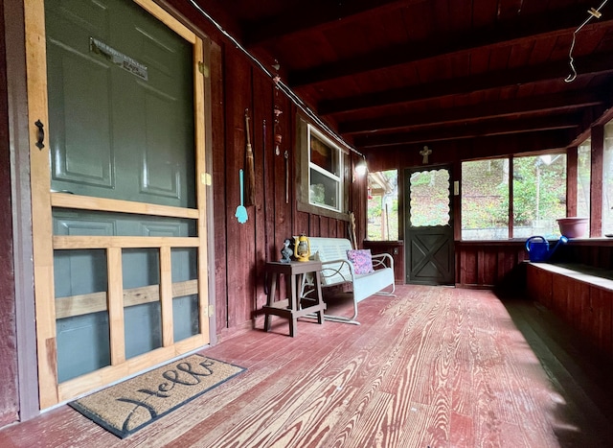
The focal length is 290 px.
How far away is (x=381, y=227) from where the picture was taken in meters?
5.98

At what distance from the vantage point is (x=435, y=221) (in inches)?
199

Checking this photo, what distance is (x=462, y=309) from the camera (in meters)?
3.26

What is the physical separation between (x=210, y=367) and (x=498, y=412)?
5.01 ft

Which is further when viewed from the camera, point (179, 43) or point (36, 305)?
point (179, 43)

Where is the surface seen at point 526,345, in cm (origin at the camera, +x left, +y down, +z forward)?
(-161, 89, 212)

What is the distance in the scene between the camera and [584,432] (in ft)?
3.82

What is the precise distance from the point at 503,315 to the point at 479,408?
211 cm

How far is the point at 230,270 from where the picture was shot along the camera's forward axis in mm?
2365

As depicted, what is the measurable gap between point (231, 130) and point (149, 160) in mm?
754

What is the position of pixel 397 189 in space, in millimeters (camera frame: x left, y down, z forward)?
(-1679, -633, 5297)

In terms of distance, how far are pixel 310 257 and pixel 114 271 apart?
68.3 inches

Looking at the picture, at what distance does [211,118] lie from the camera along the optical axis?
86.1 inches

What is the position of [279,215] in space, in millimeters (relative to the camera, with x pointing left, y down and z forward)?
(283, -89, 2986)

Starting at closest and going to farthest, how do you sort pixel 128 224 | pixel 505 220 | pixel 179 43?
pixel 128 224 → pixel 179 43 → pixel 505 220

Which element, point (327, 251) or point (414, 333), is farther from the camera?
point (327, 251)

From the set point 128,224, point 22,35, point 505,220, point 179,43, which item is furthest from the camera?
point 505,220

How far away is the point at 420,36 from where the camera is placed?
8.60 feet

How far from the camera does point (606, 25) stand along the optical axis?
7.18 feet

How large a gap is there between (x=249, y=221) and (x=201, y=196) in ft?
1.85

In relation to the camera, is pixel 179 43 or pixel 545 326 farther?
pixel 545 326

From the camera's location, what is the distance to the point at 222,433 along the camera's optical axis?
1.17m

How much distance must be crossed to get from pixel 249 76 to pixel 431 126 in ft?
10.8
